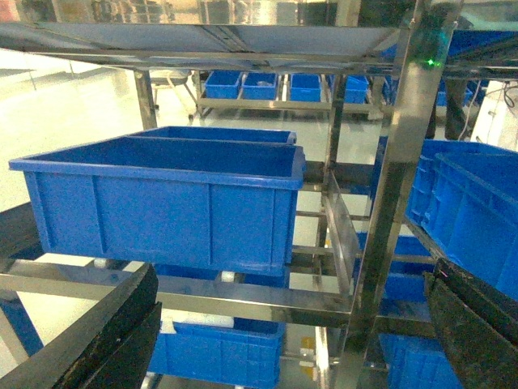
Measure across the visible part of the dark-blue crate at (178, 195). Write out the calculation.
True size ~ 43.7 cm
Endpoints: (26, 181), (295, 206)
Size in the image = sqrt((295 - 26)**2 + (206 - 181)**2) = 270 px
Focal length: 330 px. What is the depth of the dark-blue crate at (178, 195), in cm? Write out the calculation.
Distance from the camera = focal length * true size / size in the image = 330 * 43.7 / 270 = 53.4 cm
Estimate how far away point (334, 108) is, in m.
1.024
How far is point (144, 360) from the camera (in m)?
0.089
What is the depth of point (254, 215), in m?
0.497
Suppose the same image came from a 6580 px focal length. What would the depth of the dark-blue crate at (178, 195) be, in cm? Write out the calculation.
Distance from the camera = focal length * true size / size in the image = 6580 * 43.7 / 270 = 1065.0 cm
